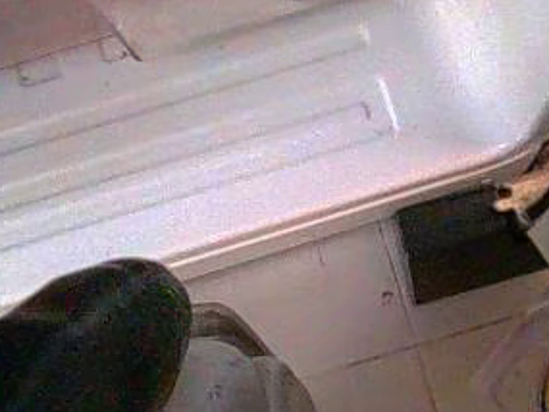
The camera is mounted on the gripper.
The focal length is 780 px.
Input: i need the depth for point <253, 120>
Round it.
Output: Close to 44 cm.
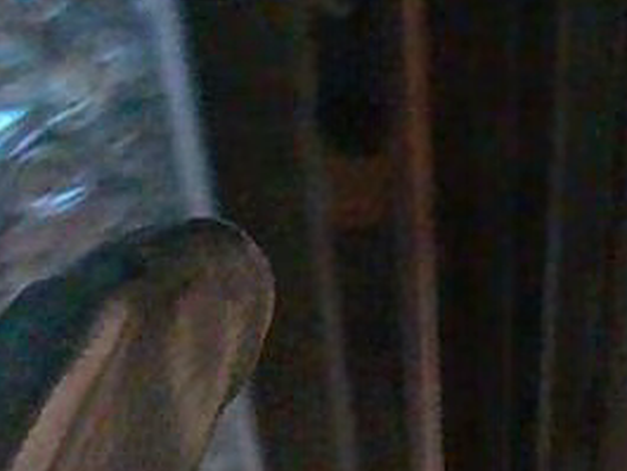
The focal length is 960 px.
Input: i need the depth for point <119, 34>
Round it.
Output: Close to 12 cm.
